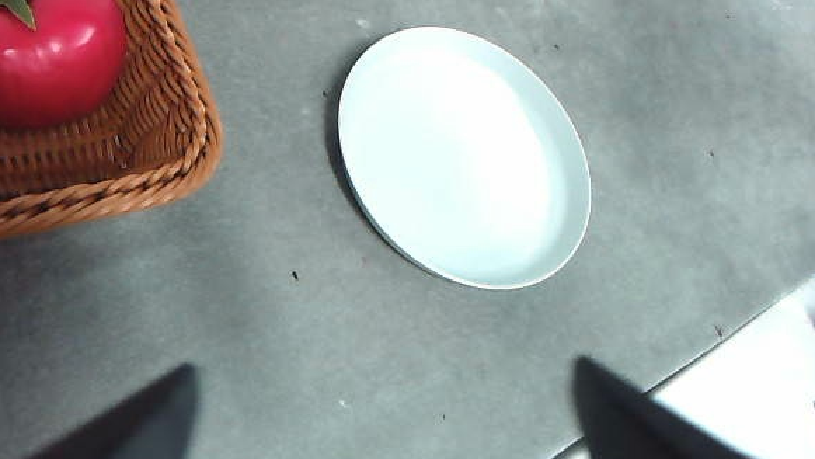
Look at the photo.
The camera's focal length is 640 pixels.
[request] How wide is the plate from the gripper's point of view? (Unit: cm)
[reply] 18.7
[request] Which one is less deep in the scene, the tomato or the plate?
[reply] tomato
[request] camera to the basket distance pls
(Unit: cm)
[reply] 30.9
